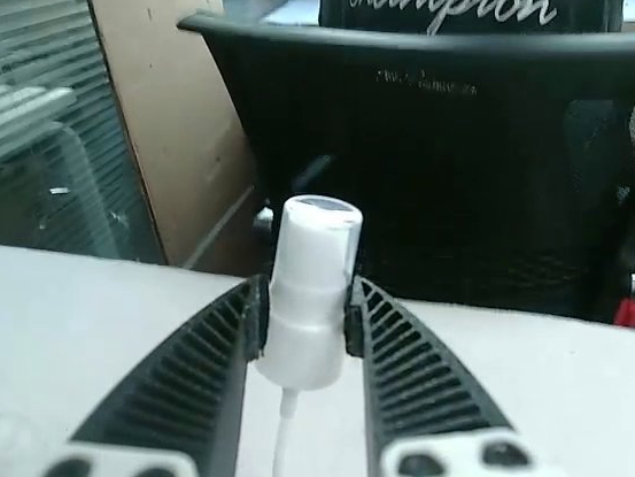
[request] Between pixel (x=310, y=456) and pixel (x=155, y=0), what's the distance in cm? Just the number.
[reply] 103.0
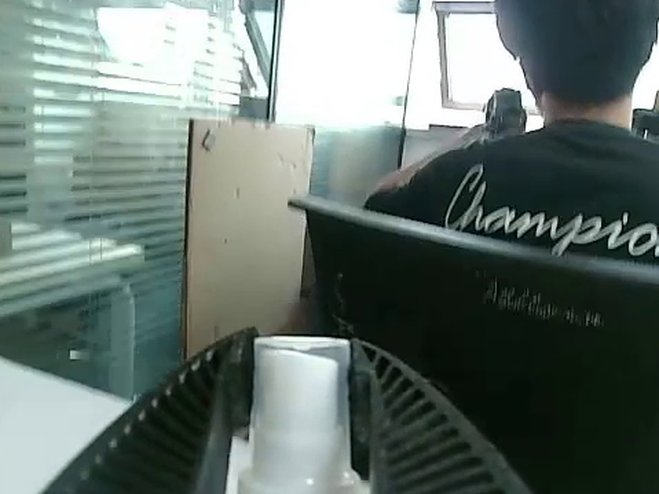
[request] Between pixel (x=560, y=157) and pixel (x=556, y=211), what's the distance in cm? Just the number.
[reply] 6.1
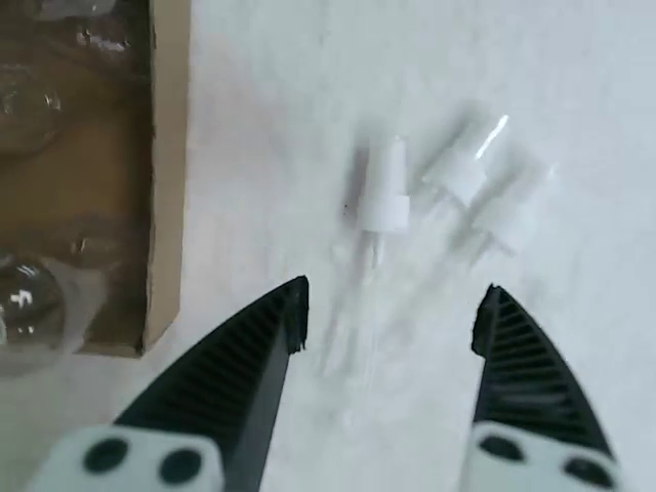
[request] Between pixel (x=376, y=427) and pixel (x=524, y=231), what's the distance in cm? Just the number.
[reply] 12.0
